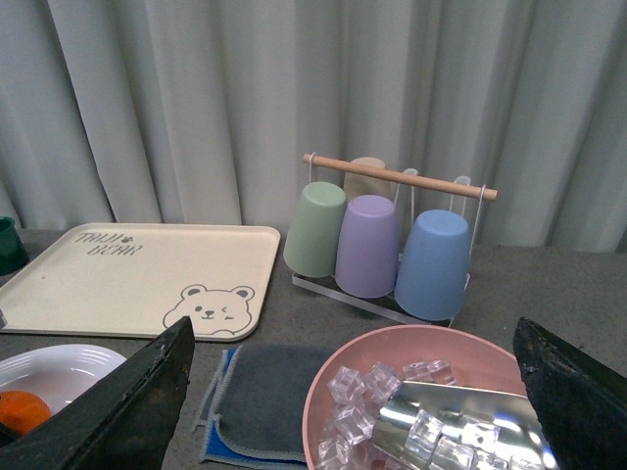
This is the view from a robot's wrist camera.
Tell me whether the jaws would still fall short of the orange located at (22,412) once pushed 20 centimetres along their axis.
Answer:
No.
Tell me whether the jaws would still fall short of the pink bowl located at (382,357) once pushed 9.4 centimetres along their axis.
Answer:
Yes.
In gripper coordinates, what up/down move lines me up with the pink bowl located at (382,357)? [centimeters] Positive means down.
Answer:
+20.3
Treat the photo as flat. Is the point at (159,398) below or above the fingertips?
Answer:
Below.
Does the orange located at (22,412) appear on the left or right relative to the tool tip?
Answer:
left
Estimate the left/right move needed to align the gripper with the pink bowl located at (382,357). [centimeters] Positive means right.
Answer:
+5.4
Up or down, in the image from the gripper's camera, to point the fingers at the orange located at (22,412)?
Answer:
down
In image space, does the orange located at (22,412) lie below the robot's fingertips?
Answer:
Yes.
